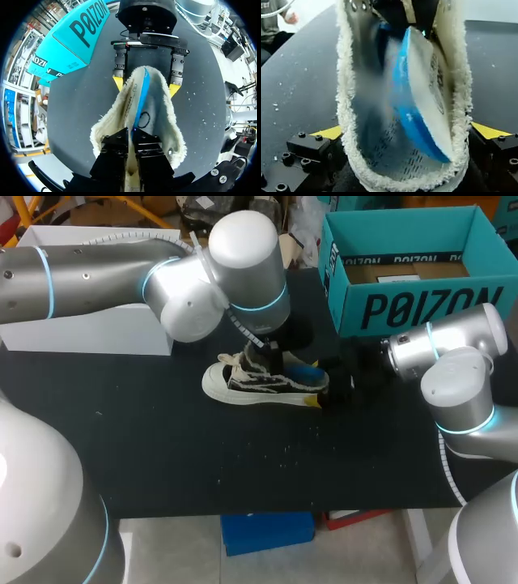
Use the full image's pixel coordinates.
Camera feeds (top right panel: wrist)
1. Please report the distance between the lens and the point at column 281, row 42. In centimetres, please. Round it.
The camera is 105 cm from the point at column 281, row 42.
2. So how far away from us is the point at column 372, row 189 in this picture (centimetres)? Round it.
Maybe 8 cm.
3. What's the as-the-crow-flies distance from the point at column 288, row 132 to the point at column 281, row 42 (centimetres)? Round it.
The distance is about 124 cm.
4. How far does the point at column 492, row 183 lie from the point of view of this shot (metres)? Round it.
Approximately 0.07 m.
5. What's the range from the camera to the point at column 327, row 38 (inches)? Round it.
Roughly 12 in from the viewpoint.
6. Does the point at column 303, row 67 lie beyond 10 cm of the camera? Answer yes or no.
Yes.
